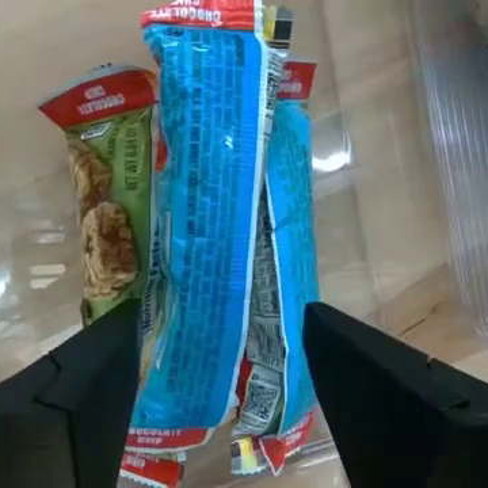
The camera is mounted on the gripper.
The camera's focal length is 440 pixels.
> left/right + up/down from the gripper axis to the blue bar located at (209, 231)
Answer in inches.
left 0.2 inches, up 0.8 inches
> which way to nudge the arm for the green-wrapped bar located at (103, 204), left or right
left
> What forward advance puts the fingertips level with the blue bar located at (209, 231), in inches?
0.5 inches
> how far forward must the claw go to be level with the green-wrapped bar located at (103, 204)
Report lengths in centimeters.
3.1 centimeters
